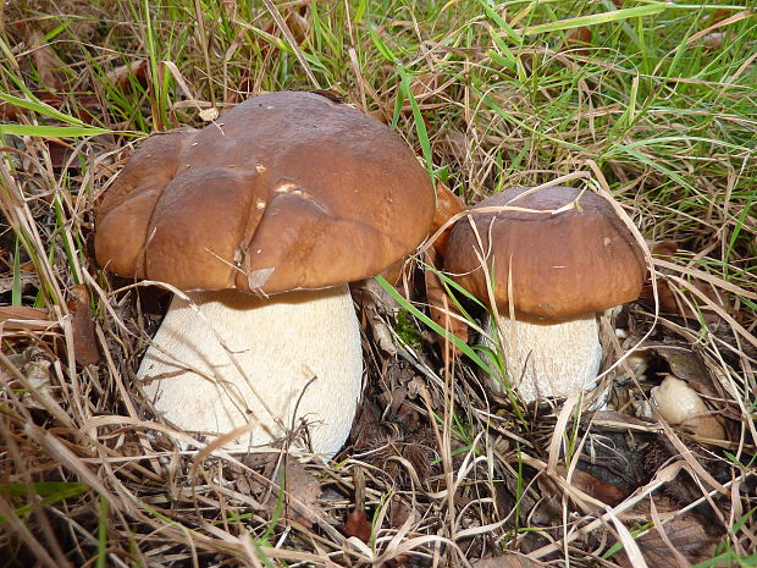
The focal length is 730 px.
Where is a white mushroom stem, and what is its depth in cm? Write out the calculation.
Location: (264, 363)
Edges: (142, 365), (362, 365)
Span in pixels = 362 − 142 = 220 px
Actual span ≈ 9.2 cm
Distance = focal length × actual span ÷ span in pixels = 730 × 9.2 ÷ 220 = 30.5 cm
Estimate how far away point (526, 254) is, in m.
0.308
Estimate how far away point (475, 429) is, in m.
0.331
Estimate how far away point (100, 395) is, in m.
0.307
